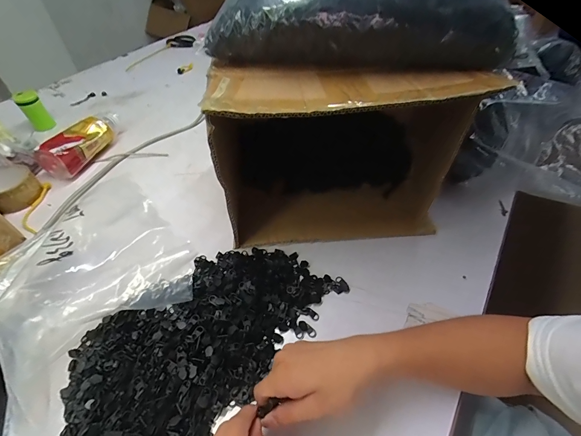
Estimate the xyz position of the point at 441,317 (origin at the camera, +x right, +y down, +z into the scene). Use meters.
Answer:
(0.207, 0.137, 0.415)

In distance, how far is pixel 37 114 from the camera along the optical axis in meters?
0.72

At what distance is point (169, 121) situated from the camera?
2.592 ft

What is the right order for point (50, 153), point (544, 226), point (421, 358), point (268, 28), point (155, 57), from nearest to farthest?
point (421, 358) < point (268, 28) < point (544, 226) < point (50, 153) < point (155, 57)

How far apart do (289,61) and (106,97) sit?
0.70 metres

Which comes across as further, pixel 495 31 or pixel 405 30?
pixel 495 31

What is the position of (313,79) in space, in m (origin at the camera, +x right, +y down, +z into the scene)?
(0.029, -0.178, 0.389)

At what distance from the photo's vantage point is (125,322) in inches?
16.01

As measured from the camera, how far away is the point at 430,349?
32.3 cm

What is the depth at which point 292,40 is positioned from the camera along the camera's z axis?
0.37 metres

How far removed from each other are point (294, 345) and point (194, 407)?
0.14 meters

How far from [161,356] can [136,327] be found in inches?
2.56

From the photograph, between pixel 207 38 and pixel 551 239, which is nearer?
pixel 207 38

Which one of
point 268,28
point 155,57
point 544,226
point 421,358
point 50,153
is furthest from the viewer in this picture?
point 155,57

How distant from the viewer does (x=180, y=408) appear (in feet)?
1.09

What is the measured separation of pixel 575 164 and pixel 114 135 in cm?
93.5

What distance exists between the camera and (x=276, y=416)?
0.953ft

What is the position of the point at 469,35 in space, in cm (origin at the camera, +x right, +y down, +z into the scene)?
(22.0, -22.4, 37.1)

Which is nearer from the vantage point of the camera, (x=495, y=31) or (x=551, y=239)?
(x=495, y=31)

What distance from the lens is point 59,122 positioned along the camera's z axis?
0.77 meters

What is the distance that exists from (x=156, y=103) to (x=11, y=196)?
1.392 feet

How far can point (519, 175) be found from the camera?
526mm

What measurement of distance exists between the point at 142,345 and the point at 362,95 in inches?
15.69
